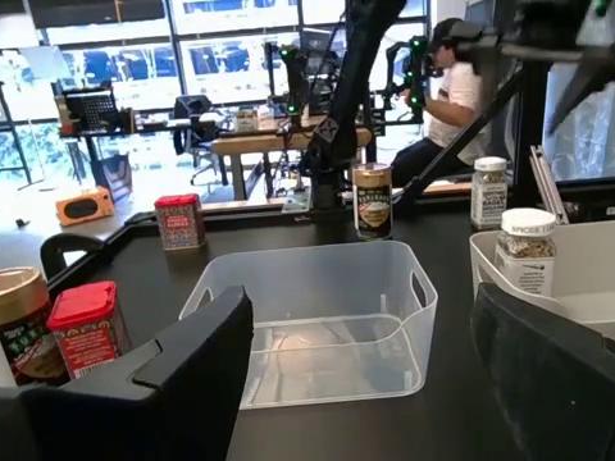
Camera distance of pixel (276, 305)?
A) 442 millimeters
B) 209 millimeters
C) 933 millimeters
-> A) 442 millimeters
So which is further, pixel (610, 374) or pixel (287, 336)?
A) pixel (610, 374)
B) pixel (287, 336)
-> B) pixel (287, 336)
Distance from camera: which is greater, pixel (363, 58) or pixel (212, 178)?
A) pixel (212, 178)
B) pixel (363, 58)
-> A) pixel (212, 178)
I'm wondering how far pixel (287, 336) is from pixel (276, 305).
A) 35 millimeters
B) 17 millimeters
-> A) 35 millimeters
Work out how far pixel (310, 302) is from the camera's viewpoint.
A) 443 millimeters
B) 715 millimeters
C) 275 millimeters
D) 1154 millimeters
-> A) 443 millimeters
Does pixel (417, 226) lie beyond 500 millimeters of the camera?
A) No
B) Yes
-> B) Yes
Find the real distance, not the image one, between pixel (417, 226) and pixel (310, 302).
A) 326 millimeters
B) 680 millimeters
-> A) 326 millimeters
